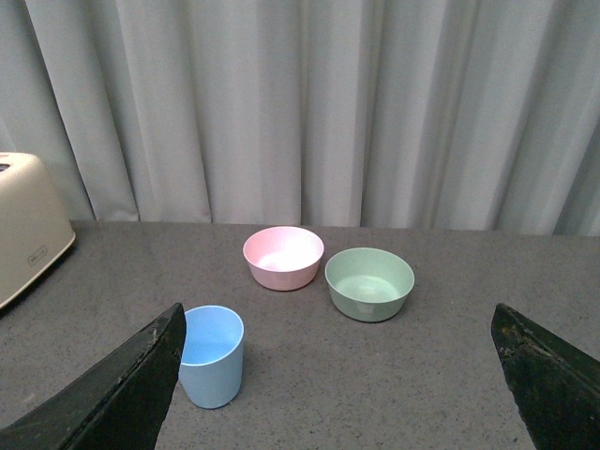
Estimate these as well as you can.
Compare the spot at pixel x=562, y=149 with the spot at pixel x=277, y=302: which one is closer to the camera?
the spot at pixel x=277, y=302
is the pink bowl at x=282, y=258 closer than 100 cm to the camera
True or false?
true
What is the depth value of the spot at pixel x=118, y=307? Use cm.
51.4 cm
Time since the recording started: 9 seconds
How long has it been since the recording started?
9 seconds
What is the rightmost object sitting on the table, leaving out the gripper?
It is a green bowl.
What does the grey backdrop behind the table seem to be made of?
It seems to be made of fabric, like a curtain.
how far away is the green bowl at x=370, y=282 from the camera in this shot
Use cm.
54.8 cm
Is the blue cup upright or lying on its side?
The blue cup is upright.
